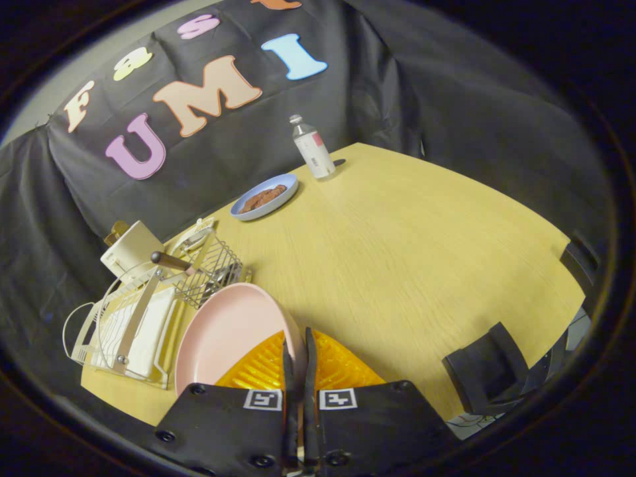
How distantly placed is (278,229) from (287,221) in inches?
1.04

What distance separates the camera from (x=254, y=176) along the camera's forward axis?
2.619ft

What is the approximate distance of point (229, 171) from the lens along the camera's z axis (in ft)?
2.523

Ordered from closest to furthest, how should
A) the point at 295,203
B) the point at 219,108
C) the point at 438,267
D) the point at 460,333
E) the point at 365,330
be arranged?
the point at 460,333
the point at 365,330
the point at 438,267
the point at 295,203
the point at 219,108

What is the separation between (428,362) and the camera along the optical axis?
140 mm

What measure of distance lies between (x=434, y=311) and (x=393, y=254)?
0.336 feet

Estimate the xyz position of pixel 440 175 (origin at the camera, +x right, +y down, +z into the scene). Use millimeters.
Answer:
(231, -135, 344)

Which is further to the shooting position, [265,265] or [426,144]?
[426,144]

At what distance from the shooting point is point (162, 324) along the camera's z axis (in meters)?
0.295

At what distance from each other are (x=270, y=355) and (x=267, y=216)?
40.3cm

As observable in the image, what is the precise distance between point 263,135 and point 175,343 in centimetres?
77.4

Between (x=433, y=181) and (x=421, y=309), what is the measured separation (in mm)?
272

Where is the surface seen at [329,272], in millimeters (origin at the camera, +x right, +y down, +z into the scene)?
(16, 51, 282)

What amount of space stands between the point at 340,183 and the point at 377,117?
1.510 ft

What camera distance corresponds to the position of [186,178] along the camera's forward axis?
2.449ft

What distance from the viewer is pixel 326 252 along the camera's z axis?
315 mm

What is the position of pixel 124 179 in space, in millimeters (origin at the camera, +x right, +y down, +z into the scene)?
(-869, -330, 651)

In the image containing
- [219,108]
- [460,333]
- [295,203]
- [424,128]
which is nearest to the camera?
[460,333]

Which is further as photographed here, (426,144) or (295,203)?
(426,144)

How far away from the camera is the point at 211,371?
0.175 m

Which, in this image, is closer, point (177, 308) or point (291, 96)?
point (177, 308)

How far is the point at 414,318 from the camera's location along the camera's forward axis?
0.184 meters

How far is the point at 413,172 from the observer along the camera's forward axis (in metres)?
0.388
